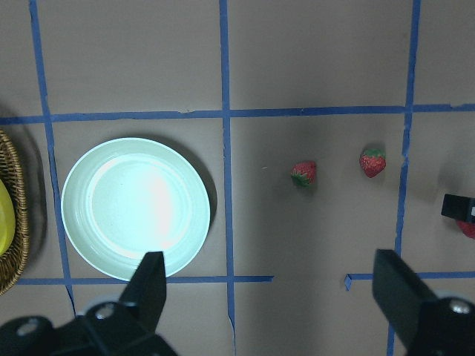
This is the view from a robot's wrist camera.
**If the plate at (134, 198) is the target, which direction of camera turn would correct the aim, left or right?
1: left
2: right**
1

**Fill the blank with left or right so the sentence is incorrect for the camera view: 'The gripper is not to the ___ of the strawberry at (372, 159).'
1: right
2: left**
2

